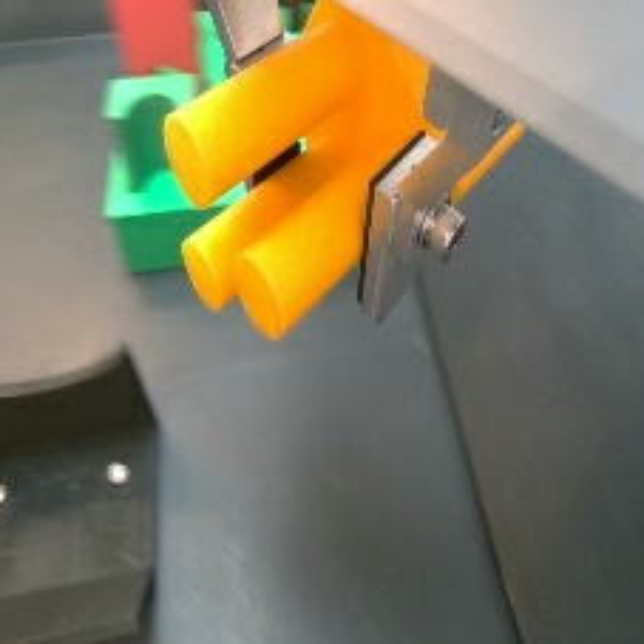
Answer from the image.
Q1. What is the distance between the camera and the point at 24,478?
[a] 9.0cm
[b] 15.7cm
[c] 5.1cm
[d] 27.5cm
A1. d

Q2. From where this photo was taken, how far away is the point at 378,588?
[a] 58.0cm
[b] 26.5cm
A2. b

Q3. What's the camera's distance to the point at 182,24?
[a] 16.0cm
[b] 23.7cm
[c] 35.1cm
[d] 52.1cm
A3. c

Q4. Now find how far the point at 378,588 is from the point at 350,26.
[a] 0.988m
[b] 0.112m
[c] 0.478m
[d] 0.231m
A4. d

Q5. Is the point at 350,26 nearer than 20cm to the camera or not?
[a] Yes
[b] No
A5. a

